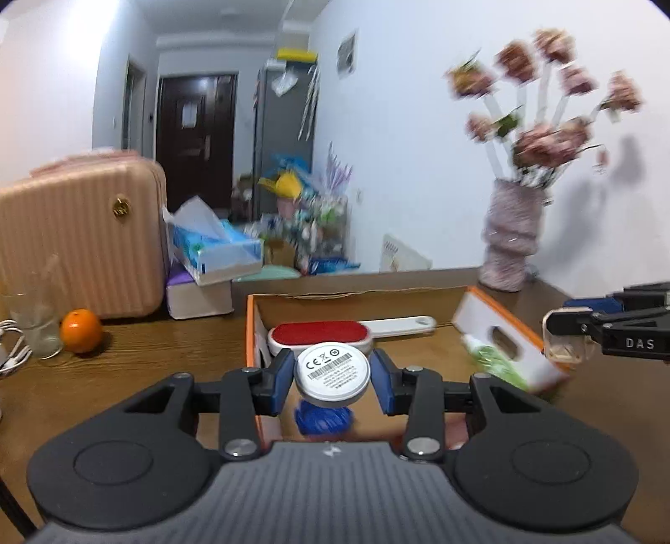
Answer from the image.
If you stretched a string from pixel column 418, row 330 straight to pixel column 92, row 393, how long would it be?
I'd say 43.3 cm.
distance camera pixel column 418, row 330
The depth is 42.5 cm.
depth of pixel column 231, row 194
About 431.7 cm.
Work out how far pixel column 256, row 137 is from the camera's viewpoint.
It's about 262.6 cm away.
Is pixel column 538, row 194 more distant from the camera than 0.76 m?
nope
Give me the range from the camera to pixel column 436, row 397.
Depth: 8.3 cm.
